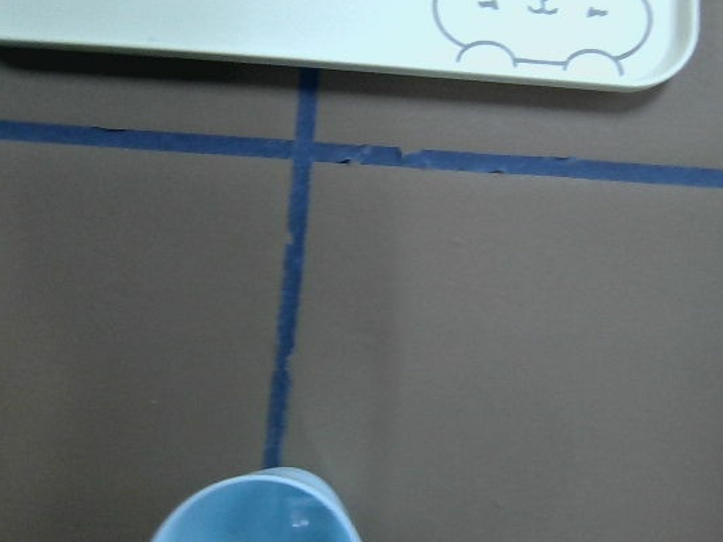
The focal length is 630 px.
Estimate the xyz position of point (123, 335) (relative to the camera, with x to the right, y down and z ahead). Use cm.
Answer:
(-11.4, 3.1, 30.4)

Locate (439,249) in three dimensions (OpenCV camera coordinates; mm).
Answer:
(38, -10, 310)

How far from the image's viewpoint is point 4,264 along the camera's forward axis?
309mm

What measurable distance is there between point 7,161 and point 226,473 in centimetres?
18.6

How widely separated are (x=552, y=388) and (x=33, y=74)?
300mm

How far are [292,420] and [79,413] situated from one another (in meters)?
0.100

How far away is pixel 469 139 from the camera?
0.317 meters

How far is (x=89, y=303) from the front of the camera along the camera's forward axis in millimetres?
307

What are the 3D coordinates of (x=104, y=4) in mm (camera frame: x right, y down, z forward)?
(-130, -134, 325)

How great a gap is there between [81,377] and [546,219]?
238 mm

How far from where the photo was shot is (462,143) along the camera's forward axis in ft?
1.040

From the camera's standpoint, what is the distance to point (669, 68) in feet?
1.035

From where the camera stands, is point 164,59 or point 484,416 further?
point 164,59

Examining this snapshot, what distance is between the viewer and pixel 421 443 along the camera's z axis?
297 mm

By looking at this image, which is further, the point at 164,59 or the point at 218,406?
the point at 164,59

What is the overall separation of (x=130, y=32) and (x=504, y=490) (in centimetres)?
29.2

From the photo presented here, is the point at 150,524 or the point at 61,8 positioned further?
the point at 61,8

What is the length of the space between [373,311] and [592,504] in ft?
0.456

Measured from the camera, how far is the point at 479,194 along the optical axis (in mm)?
314

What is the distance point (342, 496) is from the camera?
0.294 metres

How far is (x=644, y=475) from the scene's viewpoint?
0.295m
